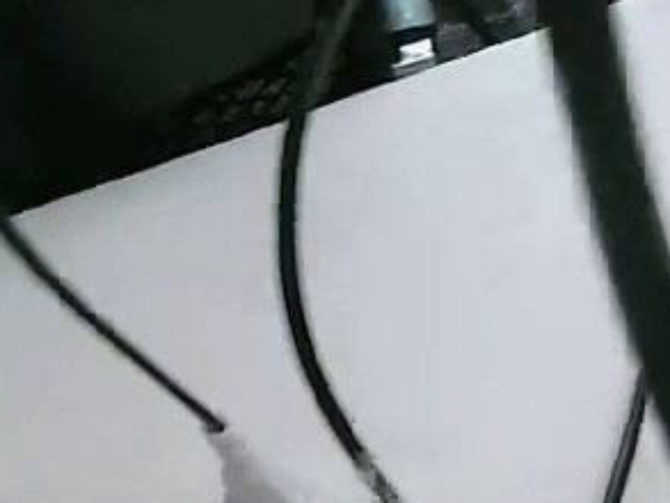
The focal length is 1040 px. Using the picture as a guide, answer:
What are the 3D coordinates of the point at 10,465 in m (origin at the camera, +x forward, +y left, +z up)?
(0.294, 0.089, -0.059)

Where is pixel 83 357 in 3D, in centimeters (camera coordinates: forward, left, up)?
(31.8, 7.5, -3.2)

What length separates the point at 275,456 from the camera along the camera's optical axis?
280 millimetres

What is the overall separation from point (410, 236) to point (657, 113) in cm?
9.4

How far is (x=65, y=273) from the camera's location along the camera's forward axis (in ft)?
1.131

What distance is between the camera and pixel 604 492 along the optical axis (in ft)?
0.814

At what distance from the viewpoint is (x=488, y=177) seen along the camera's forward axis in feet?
1.076

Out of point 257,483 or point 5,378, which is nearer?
point 257,483

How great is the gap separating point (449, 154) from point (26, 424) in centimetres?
15.3

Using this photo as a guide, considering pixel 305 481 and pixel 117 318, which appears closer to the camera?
pixel 305 481

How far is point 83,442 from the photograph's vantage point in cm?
29.5

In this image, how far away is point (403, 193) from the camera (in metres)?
0.331

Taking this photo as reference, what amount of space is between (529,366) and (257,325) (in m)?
0.084

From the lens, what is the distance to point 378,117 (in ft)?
1.180

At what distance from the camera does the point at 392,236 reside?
12.54 inches

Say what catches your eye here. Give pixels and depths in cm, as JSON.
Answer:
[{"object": "loose white plug", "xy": [259, 474], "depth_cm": 25.8}]

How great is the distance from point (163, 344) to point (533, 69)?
0.158 m
